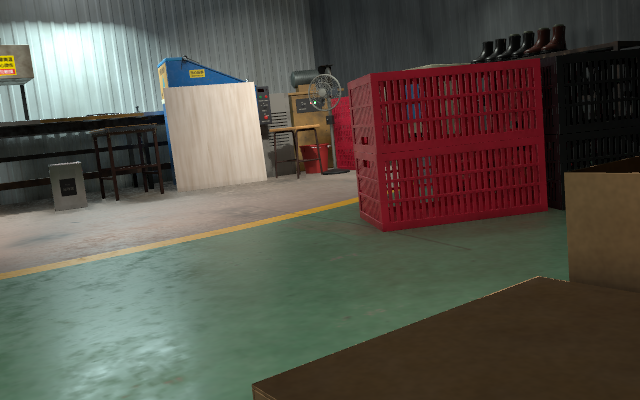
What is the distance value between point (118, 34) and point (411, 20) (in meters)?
3.028

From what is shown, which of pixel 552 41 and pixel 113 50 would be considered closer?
pixel 552 41

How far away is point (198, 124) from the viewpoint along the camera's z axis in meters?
5.073

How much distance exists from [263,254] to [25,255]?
1.217m

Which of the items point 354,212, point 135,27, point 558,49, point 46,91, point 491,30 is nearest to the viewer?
point 354,212

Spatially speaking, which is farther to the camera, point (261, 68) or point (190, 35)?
point (261, 68)

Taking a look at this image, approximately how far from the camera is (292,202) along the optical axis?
355.9 cm

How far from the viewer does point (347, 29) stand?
22.720 feet

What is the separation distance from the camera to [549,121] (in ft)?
8.004

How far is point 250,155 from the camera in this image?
525.1 cm

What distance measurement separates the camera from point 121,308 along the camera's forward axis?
1627 mm

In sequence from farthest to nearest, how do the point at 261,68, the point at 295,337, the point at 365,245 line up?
1. the point at 261,68
2. the point at 365,245
3. the point at 295,337

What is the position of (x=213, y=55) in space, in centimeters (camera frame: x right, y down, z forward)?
(-121.3, -164.6, 673.8)

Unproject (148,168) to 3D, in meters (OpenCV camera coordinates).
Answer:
(-1.630, -0.299, 5.621)

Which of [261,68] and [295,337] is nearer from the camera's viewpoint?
[295,337]

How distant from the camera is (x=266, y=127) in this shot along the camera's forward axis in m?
5.572

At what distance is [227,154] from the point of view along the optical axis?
5.170m

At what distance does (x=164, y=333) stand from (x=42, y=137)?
502.7 centimetres

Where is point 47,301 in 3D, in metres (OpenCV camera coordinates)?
(-0.823, 0.306, 1.785)

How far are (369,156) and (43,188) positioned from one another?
4437 millimetres

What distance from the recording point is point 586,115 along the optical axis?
93.63 inches

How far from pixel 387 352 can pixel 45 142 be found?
236.75 inches

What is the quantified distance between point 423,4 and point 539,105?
3878 millimetres
